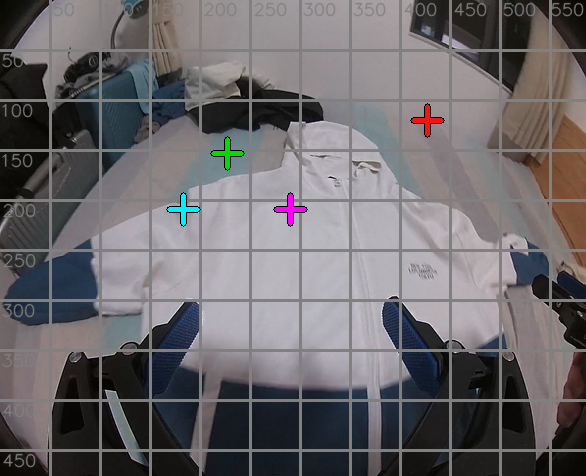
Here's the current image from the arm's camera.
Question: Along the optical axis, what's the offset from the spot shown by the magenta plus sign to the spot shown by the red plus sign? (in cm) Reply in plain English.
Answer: Depth-wise, the spot shown by the red plus sign exceeds the spot shown by the magenta plus sign by 41.8cm.

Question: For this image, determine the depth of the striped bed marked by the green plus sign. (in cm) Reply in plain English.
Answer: Along the camera's viewing axis, the striped bed marked by the green plus sign is 53.5cm out.

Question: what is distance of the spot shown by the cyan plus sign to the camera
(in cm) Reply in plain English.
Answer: The camera sees the spot shown by the cyan plus sign at a depth of 33.9cm.

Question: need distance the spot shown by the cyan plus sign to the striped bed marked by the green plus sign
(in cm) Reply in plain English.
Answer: The direct distance between the spot shown by the cyan plus sign and the striped bed marked by the green plus sign works out to 26.1cm.

